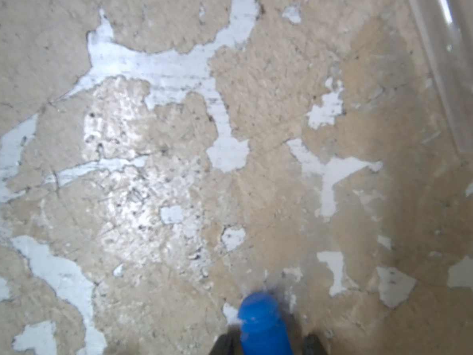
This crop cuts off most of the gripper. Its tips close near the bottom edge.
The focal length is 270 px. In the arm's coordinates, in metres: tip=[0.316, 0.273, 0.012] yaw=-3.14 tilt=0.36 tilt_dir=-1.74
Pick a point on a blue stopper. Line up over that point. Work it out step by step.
Blue stopper: pixel (267, 351)
Where the gripper would land: (268, 351)
Gap right in the image ≈ -0.001 m
Gap up in the image ≈ 0.006 m
Image right, in the arm's axes = (cos(yaw), sin(yaw)) = (cos(-3.14), sin(-3.14)) = (-1.000, -0.002)
Image up, in the arm's axes = (-sin(yaw), cos(yaw)) = (0.002, -1.000)
Move = gap right × image right + gap up × image up = -0.001 × (-1.000, -0.002) + 0.006 × (0.002, -1.000) = (0.001, -0.006) m
New position = tip + move = (0.316, 0.273) + (0.001, -0.006) = (0.317, 0.267) m
Length of the move = √(0.001² + (-0.006)²) = 0.006 m
Lined up to begin with (within 0.02 m)? 0.006 < 0.02, so yes
